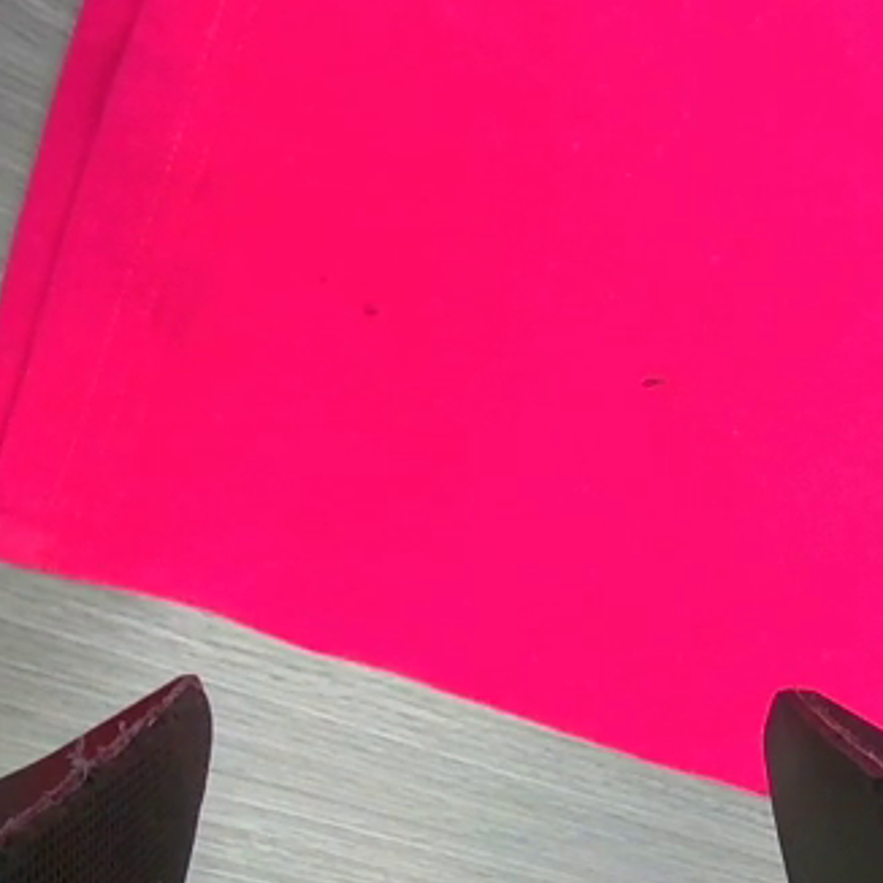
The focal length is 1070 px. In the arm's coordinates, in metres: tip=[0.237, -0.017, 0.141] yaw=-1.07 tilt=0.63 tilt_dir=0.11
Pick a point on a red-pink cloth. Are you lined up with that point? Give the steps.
Red-pink cloth: at (616, 326)
Going straight down, the gripper lands at: (363, 493)
Gap right in the picture ≈ 0.066 m
Gap up in the picture ≈ 0.041 m
Picture right, in the arm's axes = (cos(yaw), sin(yaw)) = (cos(-1.07), sin(-1.07)) = (0.480, -0.877)
Picture up, in the arm's axes = (-sin(yaw), cos(yaw)) = (0.877, 0.480)
Move = gap right × picture right + gap up × picture up = 0.066 × (0.480, -0.877) + 0.041 × (0.877, 0.480) = (0.068, -0.038) m
New position = tip + move = (0.237, -0.017) + (0.068, -0.038) = (0.305, -0.055) m
Distance to move = √(0.068² + (-0.038)²) = 0.078 m
Lined up (within 0.02 m)? 0.078 ≥ 0.02, so no
